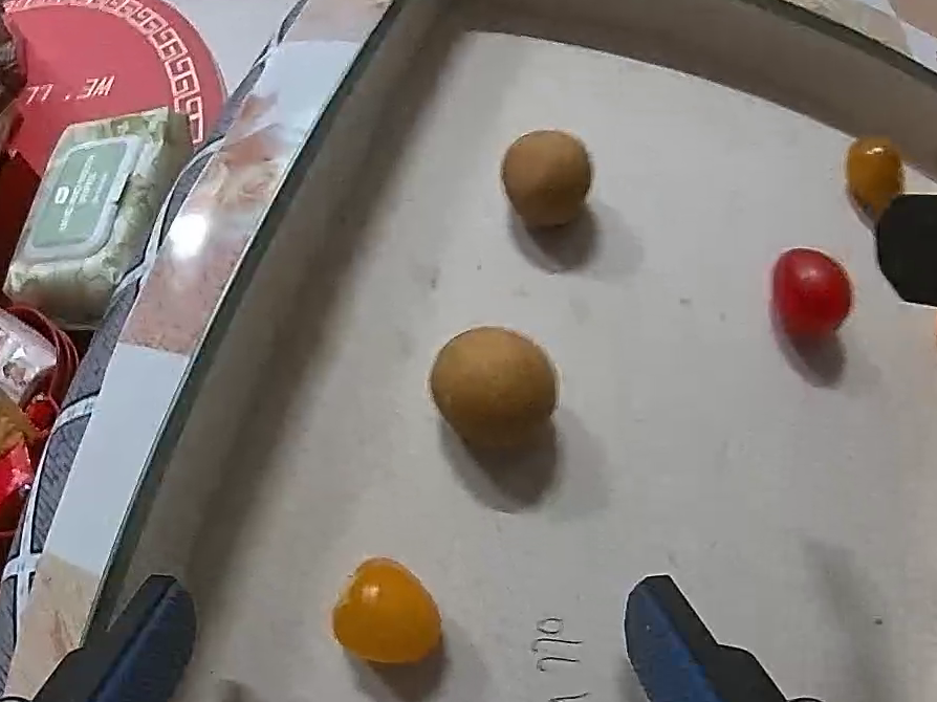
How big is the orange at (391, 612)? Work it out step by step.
Physical size ~ 1.9 cm
Edges: (356, 655), (419, 580)
Size in pixels = sqrt((419 - 356)**2 + (655 - 580)**2) = 98 px
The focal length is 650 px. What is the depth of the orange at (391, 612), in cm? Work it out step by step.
Distance from the camera = focal length * physical size / size in pixels = 650 * 1.9 / 98 = 12.6 cm
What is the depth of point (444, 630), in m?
0.135
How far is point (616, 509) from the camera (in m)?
0.141
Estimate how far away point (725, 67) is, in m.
0.189
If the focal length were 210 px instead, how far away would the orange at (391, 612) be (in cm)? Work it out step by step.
Distance from the camera = focal length * physical size / size in pixels = 210 * 1.9 / 98 = 4.1 cm
